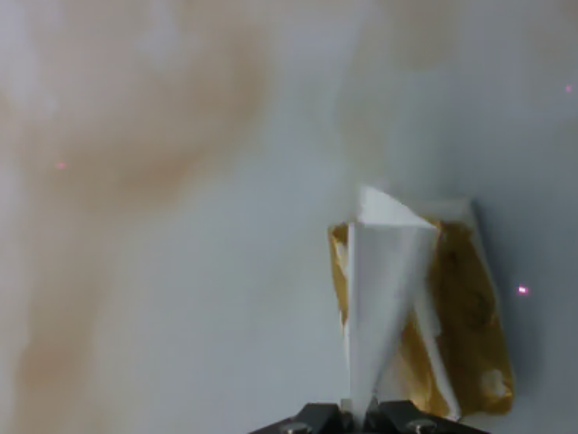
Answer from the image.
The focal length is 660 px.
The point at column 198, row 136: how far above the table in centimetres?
0.0
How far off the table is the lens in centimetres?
40.8
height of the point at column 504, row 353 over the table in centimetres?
1.8
